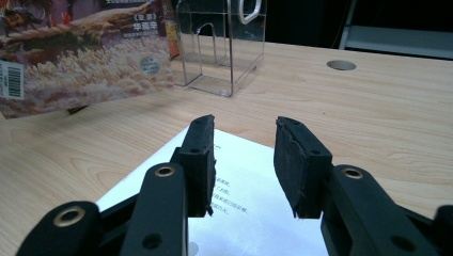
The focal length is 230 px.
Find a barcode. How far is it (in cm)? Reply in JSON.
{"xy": [12, 69], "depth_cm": 24.9}
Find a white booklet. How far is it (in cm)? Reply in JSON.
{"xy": [252, 227], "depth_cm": 13.6}
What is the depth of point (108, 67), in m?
0.281
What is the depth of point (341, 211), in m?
0.063
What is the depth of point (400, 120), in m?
0.277
